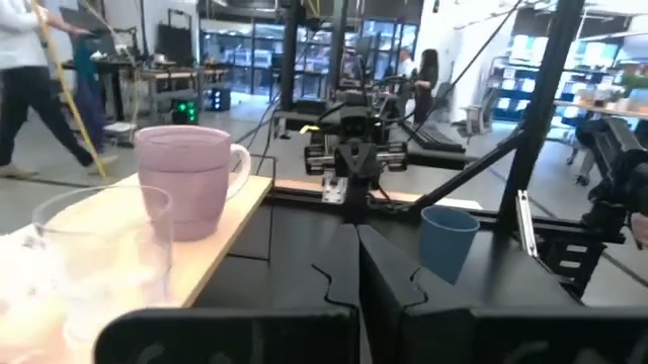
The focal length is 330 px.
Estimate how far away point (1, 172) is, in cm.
291.3
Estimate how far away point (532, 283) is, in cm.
57.1
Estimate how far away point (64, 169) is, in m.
3.130
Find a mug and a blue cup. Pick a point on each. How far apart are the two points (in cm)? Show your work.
Mug: at (187, 181), depth ≈ 29.3 cm
Blue cup: at (444, 241), depth ≈ 48.3 cm
Gap across the image ≈ 31.1 cm
Depth gap = 48.3 − 29.3 = 19.0 cm
Distance = √(gap across the image² + depth gap²) = √(31.1² + 19.0²) = 36.4 cm
